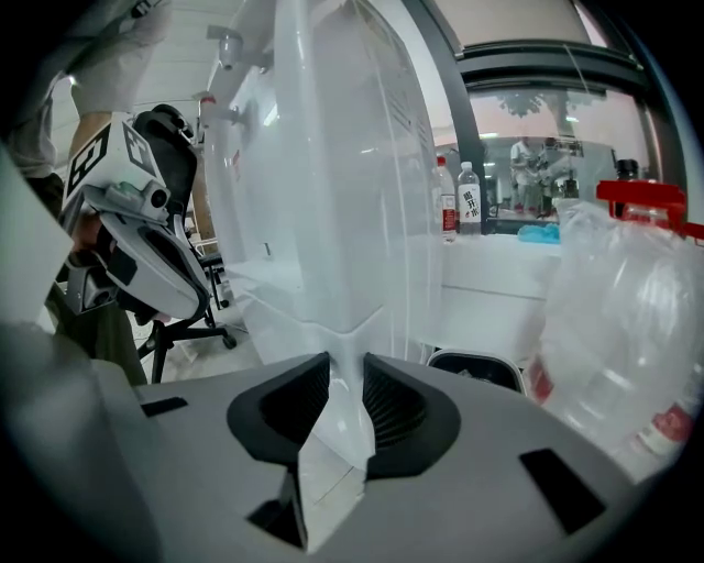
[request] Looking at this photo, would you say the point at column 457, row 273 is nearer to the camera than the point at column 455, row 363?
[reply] no
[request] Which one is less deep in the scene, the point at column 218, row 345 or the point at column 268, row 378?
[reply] the point at column 268, row 378
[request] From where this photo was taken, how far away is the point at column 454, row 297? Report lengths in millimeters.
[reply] approx. 353 mm
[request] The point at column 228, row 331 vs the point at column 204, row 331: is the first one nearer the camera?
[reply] no
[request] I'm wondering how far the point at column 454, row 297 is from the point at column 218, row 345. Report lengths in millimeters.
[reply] approx. 1018 mm
